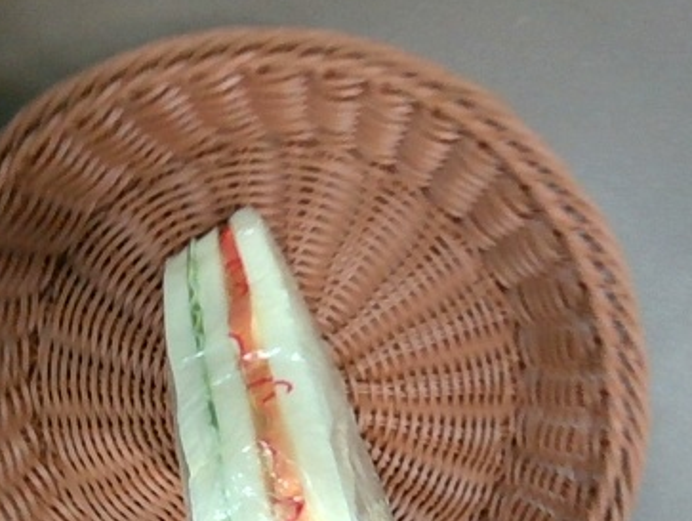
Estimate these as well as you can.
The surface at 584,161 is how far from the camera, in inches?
It's about 12.9 in away.

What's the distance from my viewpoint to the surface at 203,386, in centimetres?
It's 25.4 cm away.

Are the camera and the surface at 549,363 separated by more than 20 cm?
Yep

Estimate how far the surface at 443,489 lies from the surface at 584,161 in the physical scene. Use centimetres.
15.6 cm or so.

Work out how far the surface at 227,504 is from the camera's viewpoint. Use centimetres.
Roughly 22.1 cm from the viewpoint.

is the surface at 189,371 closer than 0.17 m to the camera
Nope

